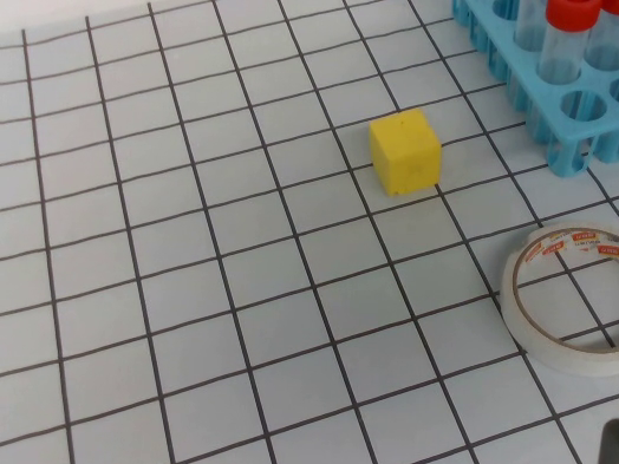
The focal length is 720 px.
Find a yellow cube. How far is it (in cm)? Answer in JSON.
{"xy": [405, 145], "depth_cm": 44.6}
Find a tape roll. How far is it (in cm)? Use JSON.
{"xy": [603, 240], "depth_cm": 42.7}
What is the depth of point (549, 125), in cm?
42.8
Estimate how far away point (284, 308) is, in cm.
42.3
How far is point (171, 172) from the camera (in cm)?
48.7
